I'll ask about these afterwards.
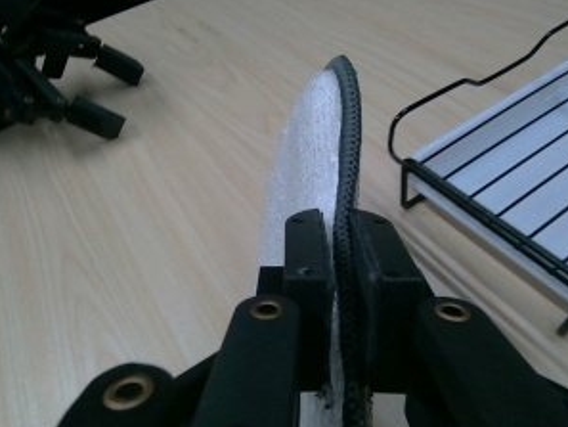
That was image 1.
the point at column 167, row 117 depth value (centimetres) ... 36.2
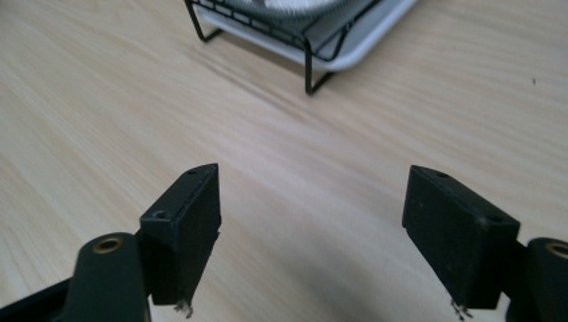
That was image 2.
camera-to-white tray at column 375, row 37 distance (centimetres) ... 19.0
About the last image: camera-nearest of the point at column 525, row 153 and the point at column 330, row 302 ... point at column 330, row 302
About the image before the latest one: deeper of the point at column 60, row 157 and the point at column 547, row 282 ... point at column 60, row 157
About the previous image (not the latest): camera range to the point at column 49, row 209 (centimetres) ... 30.9
